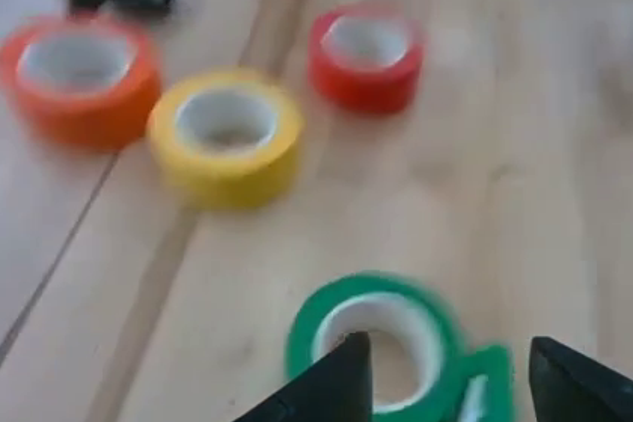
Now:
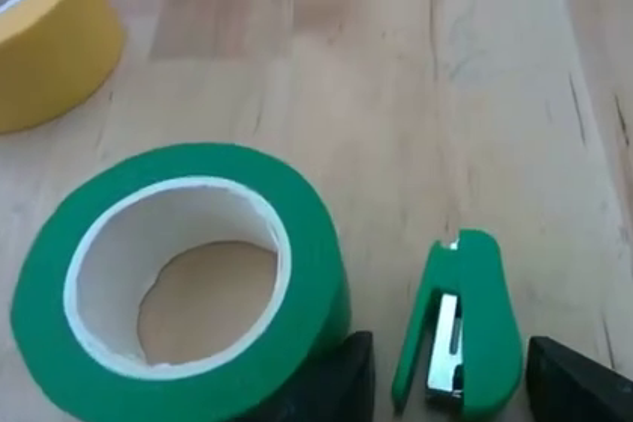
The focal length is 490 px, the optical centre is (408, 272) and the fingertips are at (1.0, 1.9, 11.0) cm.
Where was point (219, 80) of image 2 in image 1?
[362, 202]
